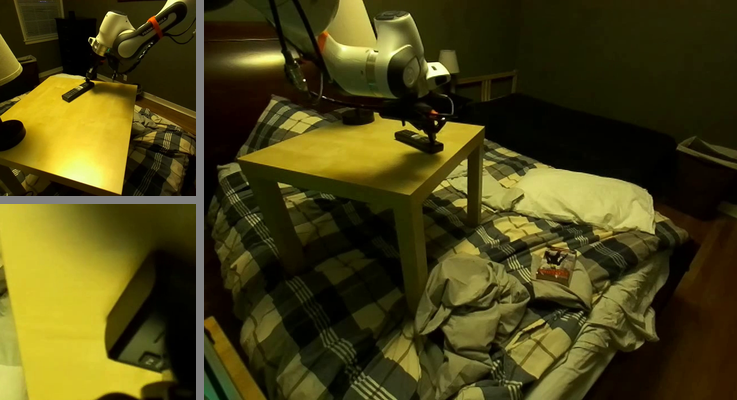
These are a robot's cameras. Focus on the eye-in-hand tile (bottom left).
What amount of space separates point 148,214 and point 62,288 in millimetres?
51

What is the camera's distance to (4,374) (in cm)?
77.3

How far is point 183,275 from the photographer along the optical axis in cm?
16.5

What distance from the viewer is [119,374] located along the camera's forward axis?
0.229 meters

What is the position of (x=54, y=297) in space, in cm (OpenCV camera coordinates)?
(-1.9, -0.2, 19.1)

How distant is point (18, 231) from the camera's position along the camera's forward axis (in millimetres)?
168

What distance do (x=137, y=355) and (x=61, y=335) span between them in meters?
0.044

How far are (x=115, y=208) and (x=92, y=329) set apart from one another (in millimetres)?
66

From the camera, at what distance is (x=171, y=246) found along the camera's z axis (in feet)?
0.567

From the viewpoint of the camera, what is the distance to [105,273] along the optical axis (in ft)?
0.598

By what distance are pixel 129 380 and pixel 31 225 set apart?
10.8 centimetres

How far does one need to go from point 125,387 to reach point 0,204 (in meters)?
0.126

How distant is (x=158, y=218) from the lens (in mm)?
164

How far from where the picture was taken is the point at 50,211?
16.2 cm

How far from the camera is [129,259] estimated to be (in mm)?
177

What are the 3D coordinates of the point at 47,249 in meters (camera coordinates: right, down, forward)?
(-0.020, -0.021, 0.174)

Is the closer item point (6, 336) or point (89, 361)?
point (89, 361)

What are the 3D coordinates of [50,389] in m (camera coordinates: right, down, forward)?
(-0.027, 0.050, 0.239)
